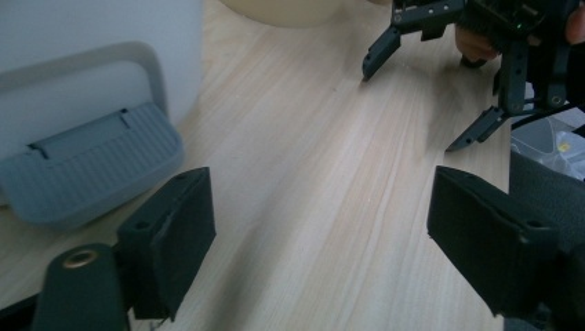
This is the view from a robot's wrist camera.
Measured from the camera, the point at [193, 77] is 0.17 m away.
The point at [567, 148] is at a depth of 0.98 m.
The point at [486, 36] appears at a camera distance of 0.22 m.
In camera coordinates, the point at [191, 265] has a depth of 0.08 m.
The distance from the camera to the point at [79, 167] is 0.12 m.
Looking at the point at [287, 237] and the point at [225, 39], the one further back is the point at [225, 39].
